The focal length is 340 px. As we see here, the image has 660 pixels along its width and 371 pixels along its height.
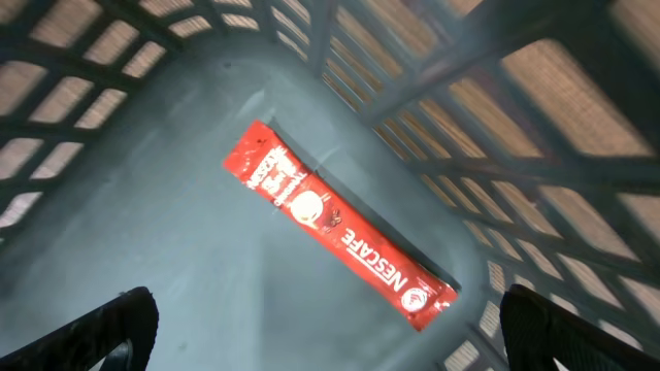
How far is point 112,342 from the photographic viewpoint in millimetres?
75

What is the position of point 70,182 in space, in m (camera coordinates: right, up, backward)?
(-0.146, 0.002, -0.185)

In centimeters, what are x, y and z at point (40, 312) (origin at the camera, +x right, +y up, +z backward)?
(-17.7, -7.7, -20.2)

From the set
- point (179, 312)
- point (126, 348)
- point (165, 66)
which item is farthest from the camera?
point (179, 312)

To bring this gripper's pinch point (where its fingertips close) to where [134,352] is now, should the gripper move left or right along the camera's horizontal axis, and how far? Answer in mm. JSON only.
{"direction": "left", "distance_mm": 49}

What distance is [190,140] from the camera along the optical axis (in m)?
0.187

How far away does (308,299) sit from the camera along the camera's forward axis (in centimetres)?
20.2

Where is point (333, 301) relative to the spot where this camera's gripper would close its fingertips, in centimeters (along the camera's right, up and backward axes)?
(0.3, -3.6, -10.7)

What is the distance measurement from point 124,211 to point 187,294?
61 mm

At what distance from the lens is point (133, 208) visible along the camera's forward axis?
0.192m

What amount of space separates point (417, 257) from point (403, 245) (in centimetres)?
1.1

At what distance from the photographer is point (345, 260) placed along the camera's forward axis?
0.631ft

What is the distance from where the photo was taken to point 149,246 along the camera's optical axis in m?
0.196

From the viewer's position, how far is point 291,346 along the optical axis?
0.207m

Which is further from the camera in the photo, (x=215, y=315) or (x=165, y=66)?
(x=215, y=315)

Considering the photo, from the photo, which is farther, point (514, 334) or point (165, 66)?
point (165, 66)

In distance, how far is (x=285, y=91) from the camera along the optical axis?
18.5 centimetres

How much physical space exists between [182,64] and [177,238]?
0.322 ft

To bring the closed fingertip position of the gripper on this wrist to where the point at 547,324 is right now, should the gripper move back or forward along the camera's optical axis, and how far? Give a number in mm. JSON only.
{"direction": "back", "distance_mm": 21}

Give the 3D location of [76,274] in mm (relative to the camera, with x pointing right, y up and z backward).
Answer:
(-152, -53, -198)

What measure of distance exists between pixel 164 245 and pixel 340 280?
10.6cm

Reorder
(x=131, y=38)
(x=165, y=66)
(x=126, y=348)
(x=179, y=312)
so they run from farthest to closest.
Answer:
1. (x=179, y=312)
2. (x=165, y=66)
3. (x=131, y=38)
4. (x=126, y=348)

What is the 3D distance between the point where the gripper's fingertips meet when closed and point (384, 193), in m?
0.108

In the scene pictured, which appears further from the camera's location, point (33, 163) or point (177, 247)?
point (177, 247)

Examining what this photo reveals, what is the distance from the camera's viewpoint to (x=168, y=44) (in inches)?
6.93

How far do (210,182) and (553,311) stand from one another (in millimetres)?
169

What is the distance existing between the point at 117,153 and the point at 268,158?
8.4 centimetres
